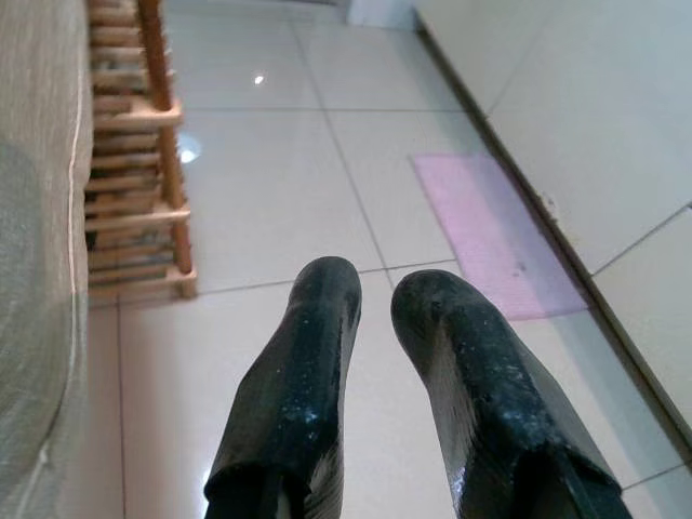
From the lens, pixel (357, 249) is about 93.1 centimeters away.
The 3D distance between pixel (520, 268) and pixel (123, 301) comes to 83.8 centimeters.
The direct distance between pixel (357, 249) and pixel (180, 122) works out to 50.4 centimeters.
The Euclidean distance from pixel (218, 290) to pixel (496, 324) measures 80.8 centimeters.
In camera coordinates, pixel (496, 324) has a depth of 7.0 centimeters.
